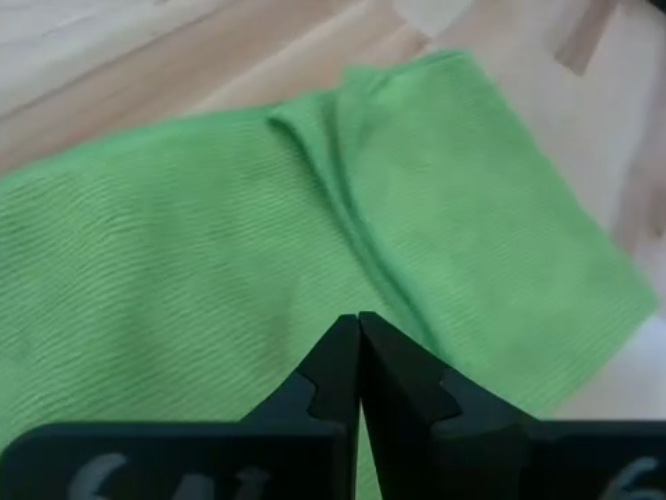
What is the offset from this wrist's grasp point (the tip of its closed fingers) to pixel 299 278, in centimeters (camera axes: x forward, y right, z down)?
(4.2, -1.7, -1.1)

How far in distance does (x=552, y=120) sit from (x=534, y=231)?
0.312ft

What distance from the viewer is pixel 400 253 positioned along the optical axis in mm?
172

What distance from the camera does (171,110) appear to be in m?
0.17

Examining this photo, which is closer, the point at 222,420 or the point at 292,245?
the point at 222,420

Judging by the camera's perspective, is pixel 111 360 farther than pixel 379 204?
No

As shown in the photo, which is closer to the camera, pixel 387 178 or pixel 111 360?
pixel 111 360

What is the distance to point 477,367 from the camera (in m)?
0.16

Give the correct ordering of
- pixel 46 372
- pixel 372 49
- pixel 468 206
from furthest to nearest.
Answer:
pixel 372 49 > pixel 468 206 > pixel 46 372

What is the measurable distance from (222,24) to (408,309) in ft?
0.49

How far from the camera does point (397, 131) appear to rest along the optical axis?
0.678ft

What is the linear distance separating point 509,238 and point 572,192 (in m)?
0.06

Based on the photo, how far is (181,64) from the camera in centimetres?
17.8

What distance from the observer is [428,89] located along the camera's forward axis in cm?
23.0

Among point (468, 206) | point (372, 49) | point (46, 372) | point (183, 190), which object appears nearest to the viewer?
point (46, 372)

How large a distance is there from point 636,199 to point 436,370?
0.798 feet

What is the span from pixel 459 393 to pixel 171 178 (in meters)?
0.12

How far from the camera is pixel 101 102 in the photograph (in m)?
0.15

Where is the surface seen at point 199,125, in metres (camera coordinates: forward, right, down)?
(0.160, -0.048, -0.045)

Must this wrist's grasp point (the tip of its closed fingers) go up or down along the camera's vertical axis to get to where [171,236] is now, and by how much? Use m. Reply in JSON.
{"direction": "up", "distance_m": 0.024}

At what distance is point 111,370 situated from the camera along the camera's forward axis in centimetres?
11.9

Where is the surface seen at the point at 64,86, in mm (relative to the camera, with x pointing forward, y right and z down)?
(152, -94, -57)

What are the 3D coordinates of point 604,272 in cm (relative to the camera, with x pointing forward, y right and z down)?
(21.1, 12.5, 1.1)

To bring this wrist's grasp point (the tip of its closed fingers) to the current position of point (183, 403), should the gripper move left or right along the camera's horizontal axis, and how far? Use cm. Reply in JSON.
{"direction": "left", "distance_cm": 4.7}

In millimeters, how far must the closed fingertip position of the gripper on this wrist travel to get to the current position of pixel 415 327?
55

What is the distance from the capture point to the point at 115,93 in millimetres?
159

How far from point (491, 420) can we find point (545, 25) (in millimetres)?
350
